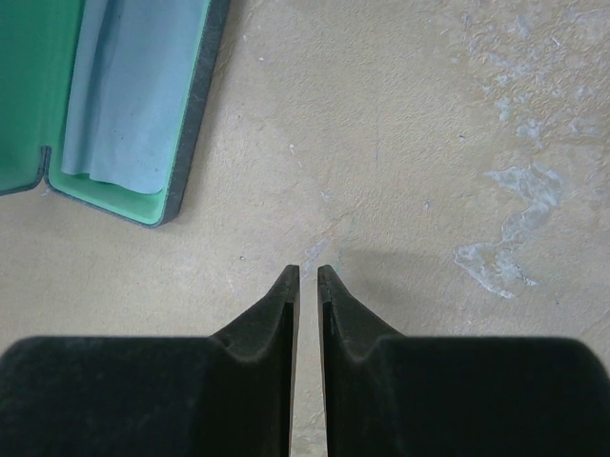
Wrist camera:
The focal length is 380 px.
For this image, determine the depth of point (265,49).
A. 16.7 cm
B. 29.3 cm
A. 16.7 cm
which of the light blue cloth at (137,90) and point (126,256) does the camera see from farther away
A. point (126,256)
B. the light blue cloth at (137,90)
A. point (126,256)
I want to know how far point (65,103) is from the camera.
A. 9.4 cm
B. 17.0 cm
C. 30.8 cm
B. 17.0 cm
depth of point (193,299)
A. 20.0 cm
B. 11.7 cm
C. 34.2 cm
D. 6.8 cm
A. 20.0 cm
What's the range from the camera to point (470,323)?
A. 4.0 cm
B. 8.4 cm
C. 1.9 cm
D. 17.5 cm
D. 17.5 cm
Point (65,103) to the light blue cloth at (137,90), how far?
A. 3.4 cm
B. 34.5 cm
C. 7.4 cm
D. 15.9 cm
A. 3.4 cm
